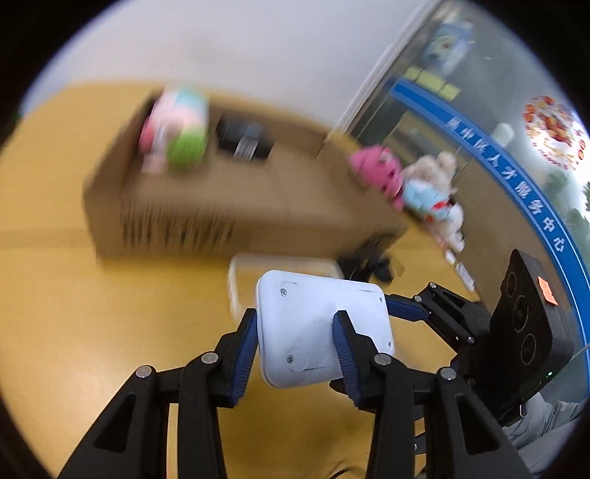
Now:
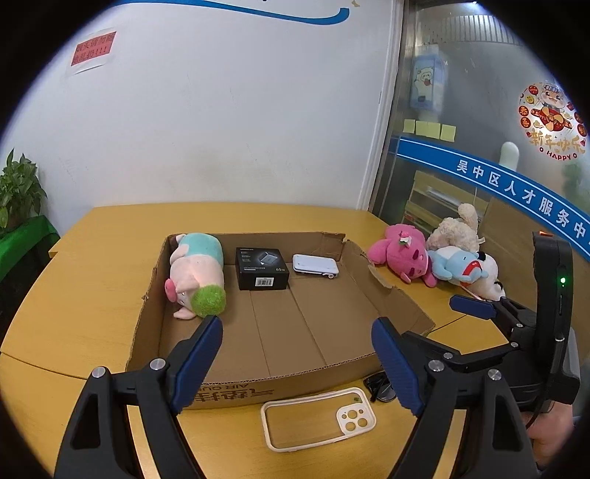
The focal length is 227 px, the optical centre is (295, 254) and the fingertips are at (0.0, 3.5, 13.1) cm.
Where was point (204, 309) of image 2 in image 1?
[180, 155]
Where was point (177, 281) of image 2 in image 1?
[159, 123]
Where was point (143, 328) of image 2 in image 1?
[111, 163]
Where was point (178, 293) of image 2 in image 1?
[156, 136]
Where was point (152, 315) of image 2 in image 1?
[121, 157]
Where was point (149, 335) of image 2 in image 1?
[114, 174]
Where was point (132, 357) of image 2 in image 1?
[97, 182]
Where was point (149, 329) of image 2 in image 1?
[116, 168]
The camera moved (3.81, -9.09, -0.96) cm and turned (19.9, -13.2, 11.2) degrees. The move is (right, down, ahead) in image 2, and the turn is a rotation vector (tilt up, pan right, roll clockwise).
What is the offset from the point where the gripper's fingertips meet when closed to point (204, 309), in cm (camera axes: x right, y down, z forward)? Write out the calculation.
Match in image 1: (180, 155)
Lens distortion: too large to triangulate
Depth by eye ≈ 31.5 cm
Right of the camera ≈ -13.8 cm
Down from the camera ≈ 8.3 cm
From the fingertips = (right, down, depth) − fingertips = (-13.8, 8.3, 31.5) − (0.0, 3.5, 13.1) = (-13.8, 4.8, 18.4) cm
Would the fingertips close on that exact spot? no
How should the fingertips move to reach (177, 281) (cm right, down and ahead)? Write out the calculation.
Match in image 1: (159, 123)
Lens distortion: too large to triangulate
Depth by eye ≈ 30.9 cm
Right of the camera ≈ -17.9 cm
Down from the camera ≈ 4.2 cm
From the fingertips = (right, down, depth) − fingertips = (-17.9, 4.2, 30.9) − (0.0, 3.5, 13.1) = (-17.9, 0.7, 17.8) cm
Would the fingertips close on that exact spot? no
